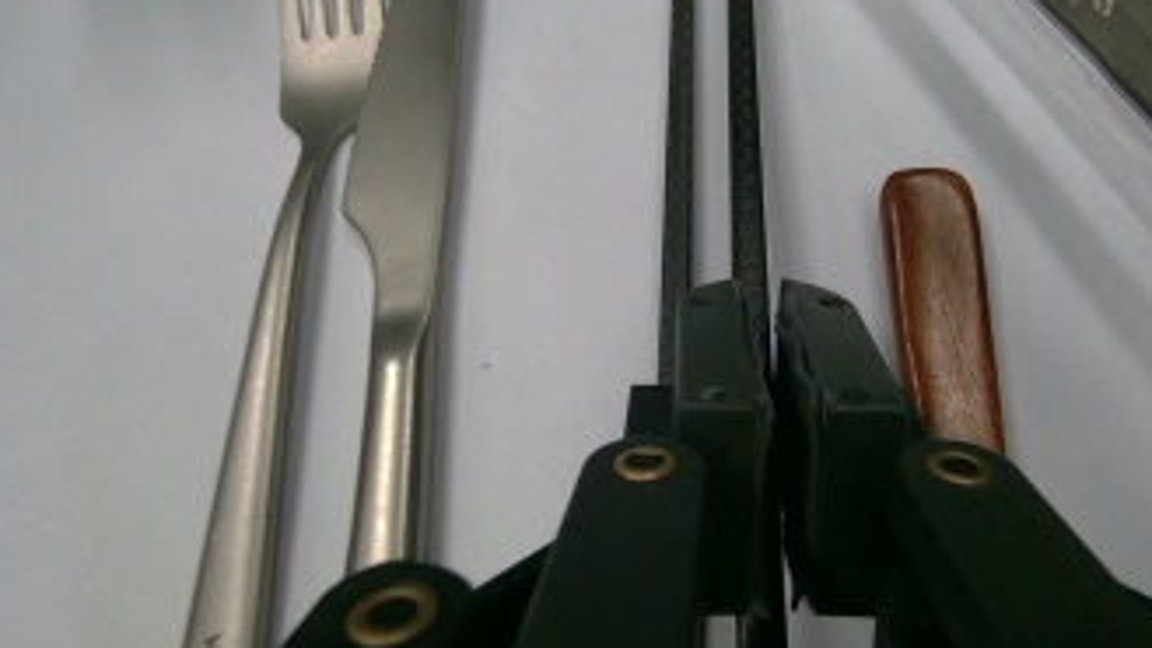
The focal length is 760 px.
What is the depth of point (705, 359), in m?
0.083
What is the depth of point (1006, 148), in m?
0.142
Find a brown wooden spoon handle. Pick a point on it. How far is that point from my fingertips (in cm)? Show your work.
Where the fingertips would meet: at (742, 331), depth ≈ 11.2 cm
Brown wooden spoon handle: at (926, 208), depth ≈ 12.9 cm
Forward = object depth - fingertip depth = 12.9 - 11.2 = 1.7 cm
Right of the fingertips ≈ 3.3 cm
Down from the fingertips ≈ -2.0 cm
Total distance = √(forward² + right² + down²) = √(1.7² + 3.3² + (-2.0)²) = 4.2 cm
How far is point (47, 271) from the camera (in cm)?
15.1
